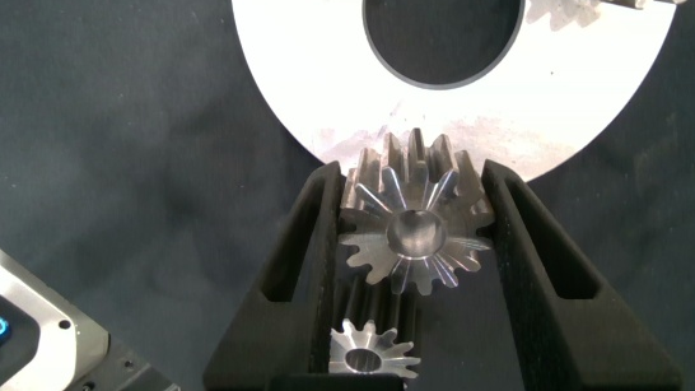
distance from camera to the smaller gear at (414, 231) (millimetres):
107
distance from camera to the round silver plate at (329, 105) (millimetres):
154
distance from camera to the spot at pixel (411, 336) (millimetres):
178
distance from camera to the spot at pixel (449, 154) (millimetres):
110
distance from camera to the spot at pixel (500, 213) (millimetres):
100
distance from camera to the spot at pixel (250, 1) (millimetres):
142
